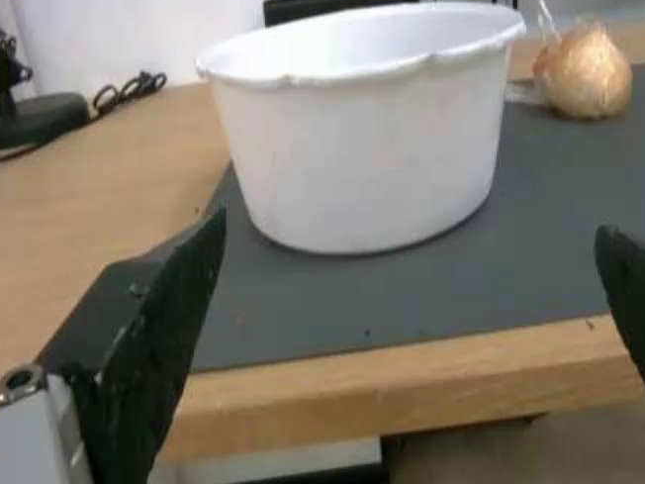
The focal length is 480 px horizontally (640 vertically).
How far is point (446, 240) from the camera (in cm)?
30.6
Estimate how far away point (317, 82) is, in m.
0.245
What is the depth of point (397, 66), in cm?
24.3
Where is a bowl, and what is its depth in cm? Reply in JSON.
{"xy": [362, 120], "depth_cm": 25.6}
